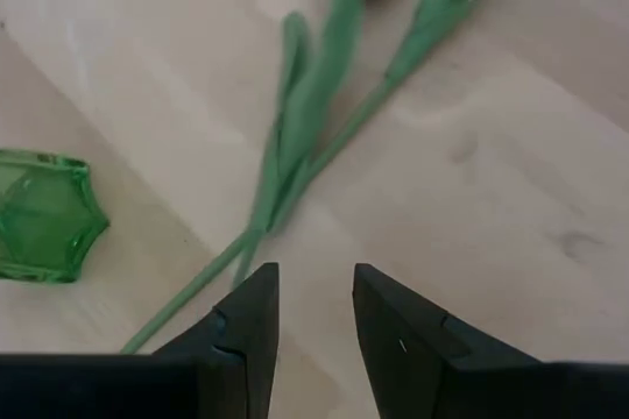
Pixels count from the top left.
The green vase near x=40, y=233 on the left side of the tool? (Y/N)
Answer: Y
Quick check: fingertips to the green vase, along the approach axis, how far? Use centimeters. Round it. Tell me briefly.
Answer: Roughly 4 cm ahead of the tips.
